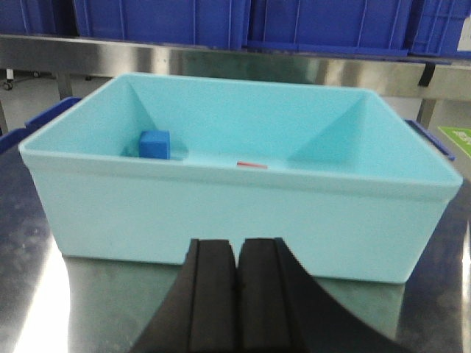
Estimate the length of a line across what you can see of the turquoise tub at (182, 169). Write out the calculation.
Real size: about 31.0 cm
Opposite edges: (21, 156), (456, 193)
Apparent size = sqrt((456 - 21)^2 + (193 - 156)^2) = 437 px
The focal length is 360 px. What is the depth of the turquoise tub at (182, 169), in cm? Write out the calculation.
Depth = focal length * real size / apparent size = 360 * 31.0 / 437 = 25.5 cm
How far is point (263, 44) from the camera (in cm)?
79.4
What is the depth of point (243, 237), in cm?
28.8
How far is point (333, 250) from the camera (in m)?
0.290
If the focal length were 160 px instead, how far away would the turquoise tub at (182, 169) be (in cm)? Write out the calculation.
Depth = focal length * real size / apparent size = 160 * 31.0 / 437 = 11.4 cm
